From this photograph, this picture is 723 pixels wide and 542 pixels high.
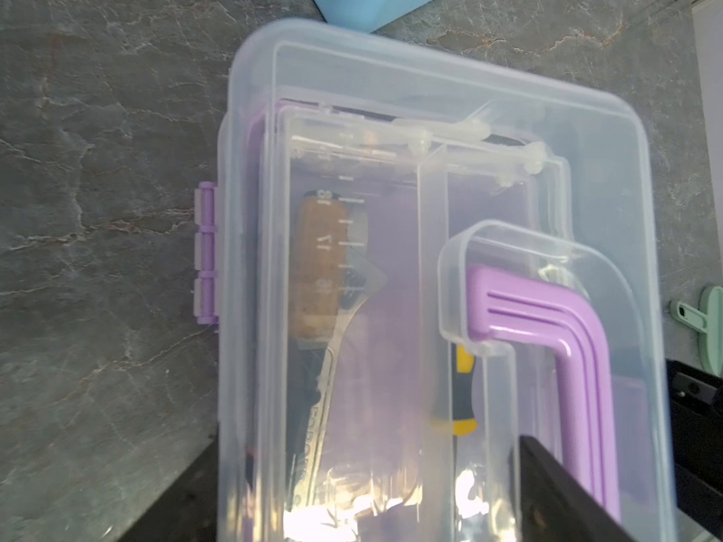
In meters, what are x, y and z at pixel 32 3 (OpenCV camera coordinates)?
(-0.158, -0.120, 0.161)

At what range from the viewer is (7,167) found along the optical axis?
15.2 cm

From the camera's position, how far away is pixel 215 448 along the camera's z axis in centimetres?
8.9

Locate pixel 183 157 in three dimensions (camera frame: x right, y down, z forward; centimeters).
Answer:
(-9.8, -5.8, 18.5)

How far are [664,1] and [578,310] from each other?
666 millimetres

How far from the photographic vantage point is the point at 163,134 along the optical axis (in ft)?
0.594

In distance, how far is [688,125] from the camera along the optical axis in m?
0.494

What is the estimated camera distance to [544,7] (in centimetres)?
34.8

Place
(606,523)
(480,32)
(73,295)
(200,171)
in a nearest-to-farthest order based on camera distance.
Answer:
(606,523)
(73,295)
(200,171)
(480,32)

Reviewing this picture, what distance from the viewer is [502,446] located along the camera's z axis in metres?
0.127

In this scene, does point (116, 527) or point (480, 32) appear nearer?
point (116, 527)

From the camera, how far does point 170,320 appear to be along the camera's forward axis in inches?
6.95

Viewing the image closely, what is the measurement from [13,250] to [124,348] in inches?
2.41

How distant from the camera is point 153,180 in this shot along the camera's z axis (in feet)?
0.582

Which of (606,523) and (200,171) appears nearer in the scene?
(606,523)

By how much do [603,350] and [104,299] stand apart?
211 millimetres

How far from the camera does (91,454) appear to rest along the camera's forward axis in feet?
0.519

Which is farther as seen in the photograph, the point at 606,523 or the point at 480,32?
the point at 480,32

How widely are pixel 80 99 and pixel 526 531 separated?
242 millimetres

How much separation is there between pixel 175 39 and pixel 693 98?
2.318 ft

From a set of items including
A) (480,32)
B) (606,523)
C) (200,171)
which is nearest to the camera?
(606,523)

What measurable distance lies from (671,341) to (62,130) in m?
0.601

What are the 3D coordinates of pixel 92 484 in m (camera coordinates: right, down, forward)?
(-0.125, 0.093, 0.158)
